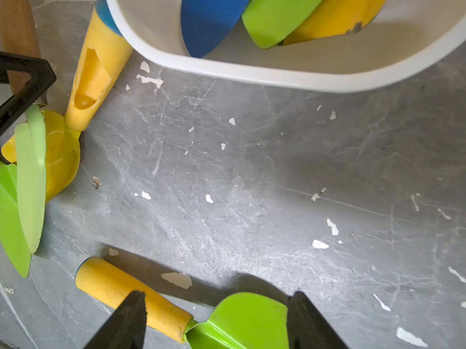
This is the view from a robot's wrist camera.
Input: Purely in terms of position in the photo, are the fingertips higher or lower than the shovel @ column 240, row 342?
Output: higher
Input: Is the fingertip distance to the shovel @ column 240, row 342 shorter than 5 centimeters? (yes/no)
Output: no
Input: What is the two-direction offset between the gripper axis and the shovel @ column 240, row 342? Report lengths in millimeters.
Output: right by 20 millimeters, down by 81 millimeters
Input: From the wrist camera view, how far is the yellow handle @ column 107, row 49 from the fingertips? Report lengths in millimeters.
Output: 137 millimeters
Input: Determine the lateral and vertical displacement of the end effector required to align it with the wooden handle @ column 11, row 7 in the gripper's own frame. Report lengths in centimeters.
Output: left by 14.0 centimeters, up by 10.1 centimeters
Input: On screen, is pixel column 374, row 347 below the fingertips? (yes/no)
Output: yes
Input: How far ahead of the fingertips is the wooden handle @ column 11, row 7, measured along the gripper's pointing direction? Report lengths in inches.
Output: 5.4 inches
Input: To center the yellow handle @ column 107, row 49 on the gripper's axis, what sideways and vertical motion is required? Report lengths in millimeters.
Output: left by 61 millimeters, up by 78 millimeters
